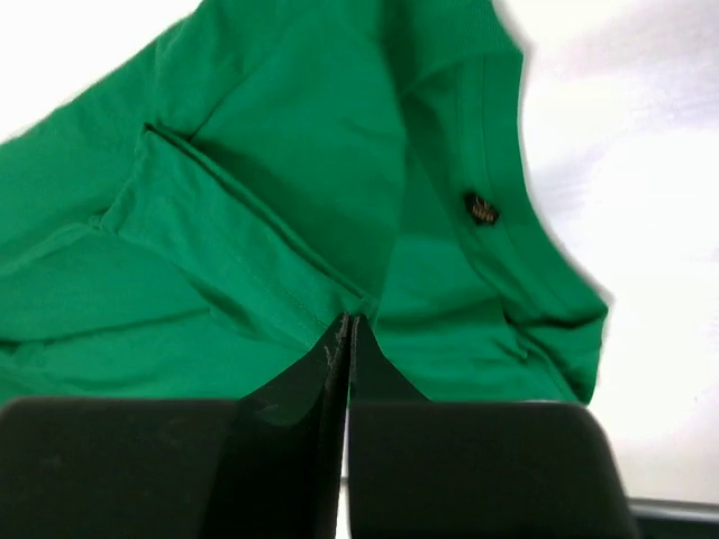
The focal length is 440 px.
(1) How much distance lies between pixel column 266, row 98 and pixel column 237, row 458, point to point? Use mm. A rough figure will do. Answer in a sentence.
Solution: It comes to 204 mm.
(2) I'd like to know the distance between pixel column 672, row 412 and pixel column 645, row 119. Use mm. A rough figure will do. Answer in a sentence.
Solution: It comes to 170 mm.
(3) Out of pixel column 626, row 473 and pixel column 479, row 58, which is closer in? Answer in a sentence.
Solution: Pixel column 479, row 58 is in front.
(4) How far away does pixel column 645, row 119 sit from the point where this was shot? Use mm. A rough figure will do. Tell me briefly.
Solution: Somewhere near 175 mm.
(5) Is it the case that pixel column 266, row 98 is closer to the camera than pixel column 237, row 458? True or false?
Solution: false
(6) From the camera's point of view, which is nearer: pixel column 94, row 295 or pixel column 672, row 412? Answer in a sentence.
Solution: I'd say pixel column 672, row 412.
